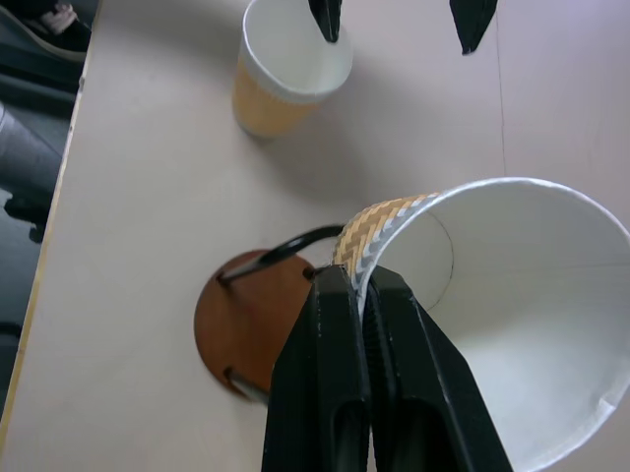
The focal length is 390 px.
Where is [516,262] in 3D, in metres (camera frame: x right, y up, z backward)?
(0.064, -0.008, -0.119)

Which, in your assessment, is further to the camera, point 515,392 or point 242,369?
point 242,369

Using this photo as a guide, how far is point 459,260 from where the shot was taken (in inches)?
5.87

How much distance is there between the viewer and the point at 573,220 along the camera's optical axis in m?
0.086

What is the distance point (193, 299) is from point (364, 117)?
21.8cm

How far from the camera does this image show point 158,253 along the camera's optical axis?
265 mm

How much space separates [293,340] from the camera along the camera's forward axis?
7.1cm

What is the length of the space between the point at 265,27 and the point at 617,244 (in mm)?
230

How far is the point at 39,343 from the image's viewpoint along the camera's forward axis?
0.229m

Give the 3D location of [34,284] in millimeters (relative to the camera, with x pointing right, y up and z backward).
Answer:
(-169, -30, -235)

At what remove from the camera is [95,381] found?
23.7 centimetres

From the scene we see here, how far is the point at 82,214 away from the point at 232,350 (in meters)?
0.134

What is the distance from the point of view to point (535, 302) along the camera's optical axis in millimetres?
114

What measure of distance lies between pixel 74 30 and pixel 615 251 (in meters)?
1.144

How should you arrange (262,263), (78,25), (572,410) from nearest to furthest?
(572,410) → (262,263) → (78,25)

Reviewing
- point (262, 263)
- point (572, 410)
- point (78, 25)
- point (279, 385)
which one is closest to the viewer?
point (279, 385)

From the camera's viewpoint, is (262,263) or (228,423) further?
(228,423)

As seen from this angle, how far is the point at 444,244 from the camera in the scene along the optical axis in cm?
15.1

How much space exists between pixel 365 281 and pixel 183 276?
213 mm

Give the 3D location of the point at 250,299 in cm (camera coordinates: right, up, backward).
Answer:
(-4.2, -4.5, -27.6)

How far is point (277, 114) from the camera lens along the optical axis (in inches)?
10.36

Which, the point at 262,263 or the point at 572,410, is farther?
the point at 262,263

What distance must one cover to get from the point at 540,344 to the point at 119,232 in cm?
24.6
